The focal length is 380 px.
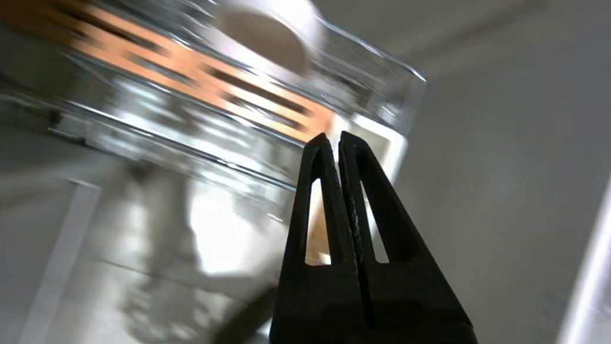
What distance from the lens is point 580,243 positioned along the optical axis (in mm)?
257

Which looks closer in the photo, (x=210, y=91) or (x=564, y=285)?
(x=564, y=285)

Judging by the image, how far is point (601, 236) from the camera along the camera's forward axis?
0.247 metres

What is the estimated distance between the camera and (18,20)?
0.360 m

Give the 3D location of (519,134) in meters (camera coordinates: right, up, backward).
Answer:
(0.195, 0.034, -0.344)

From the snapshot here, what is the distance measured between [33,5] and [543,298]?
502 mm

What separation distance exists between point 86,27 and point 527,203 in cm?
43.3

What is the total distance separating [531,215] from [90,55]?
1.411ft

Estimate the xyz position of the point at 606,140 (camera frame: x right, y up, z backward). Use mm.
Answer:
(213, 22, -265)

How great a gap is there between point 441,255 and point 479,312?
0.075 meters

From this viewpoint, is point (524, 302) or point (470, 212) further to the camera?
point (470, 212)

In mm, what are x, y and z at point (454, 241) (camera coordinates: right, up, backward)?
(145, -68, -371)

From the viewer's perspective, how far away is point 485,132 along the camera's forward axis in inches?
15.28

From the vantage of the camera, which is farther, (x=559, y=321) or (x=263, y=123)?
(x=263, y=123)

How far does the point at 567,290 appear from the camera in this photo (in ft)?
0.833

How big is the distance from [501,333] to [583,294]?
70 millimetres

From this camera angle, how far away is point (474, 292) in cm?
32.6

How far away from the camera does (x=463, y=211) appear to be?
1.233 feet

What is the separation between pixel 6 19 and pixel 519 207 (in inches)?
19.42

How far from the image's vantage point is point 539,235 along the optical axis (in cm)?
28.8

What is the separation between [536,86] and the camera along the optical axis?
34.7 centimetres
